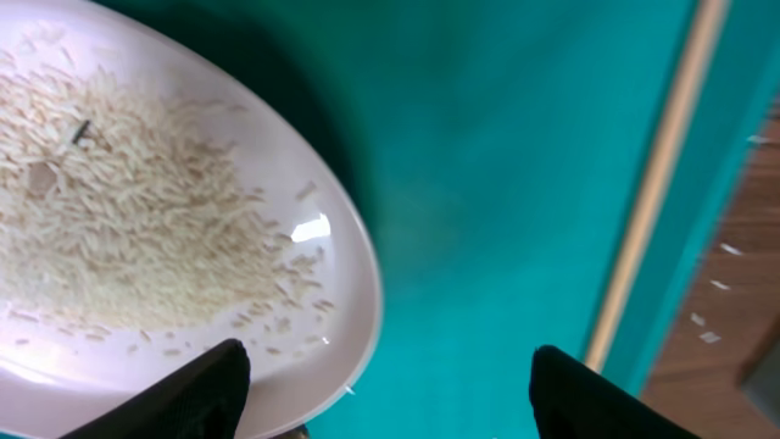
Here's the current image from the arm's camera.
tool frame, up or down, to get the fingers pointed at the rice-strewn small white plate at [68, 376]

Down.

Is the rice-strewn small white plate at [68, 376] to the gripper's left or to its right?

Left.

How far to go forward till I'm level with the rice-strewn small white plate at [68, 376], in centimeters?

5.3 cm.

